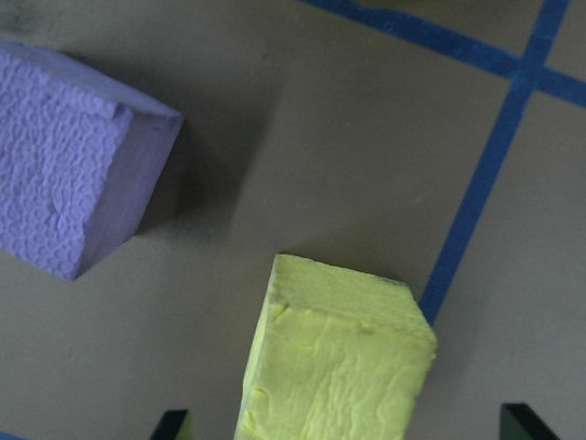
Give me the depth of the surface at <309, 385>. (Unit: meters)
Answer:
0.169 meters.
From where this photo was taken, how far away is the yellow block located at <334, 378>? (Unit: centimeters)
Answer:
16.9 centimeters.
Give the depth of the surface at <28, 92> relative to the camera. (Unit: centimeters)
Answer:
14.8 centimeters.
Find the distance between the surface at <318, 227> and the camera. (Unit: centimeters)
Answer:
22.0 centimeters.
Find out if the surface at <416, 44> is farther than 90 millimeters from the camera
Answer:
Yes.
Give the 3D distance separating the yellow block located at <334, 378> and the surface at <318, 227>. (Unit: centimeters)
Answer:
7.2 centimeters.
